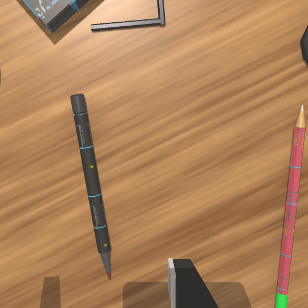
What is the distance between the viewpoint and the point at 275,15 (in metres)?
0.234

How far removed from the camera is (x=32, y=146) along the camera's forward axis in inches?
9.32

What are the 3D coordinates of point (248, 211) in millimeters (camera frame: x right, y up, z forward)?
(62, -38, 251)

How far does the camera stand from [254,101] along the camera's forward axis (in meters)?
0.241

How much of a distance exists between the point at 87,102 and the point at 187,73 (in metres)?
0.064

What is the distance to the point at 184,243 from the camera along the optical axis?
0.252 meters

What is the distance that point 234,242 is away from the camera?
254 millimetres

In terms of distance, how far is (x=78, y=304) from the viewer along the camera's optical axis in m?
0.254

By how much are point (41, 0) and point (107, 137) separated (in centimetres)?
8.6

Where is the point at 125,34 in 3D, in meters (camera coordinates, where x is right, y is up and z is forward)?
(-0.017, 0.072, 0.230)

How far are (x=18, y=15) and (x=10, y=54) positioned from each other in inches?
0.93

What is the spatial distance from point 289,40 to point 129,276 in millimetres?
182

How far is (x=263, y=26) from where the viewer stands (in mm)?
234

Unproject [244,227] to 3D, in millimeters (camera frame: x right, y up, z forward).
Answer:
(59, -48, 253)

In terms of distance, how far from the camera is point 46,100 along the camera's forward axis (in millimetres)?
233

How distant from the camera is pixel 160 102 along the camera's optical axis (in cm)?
23.8
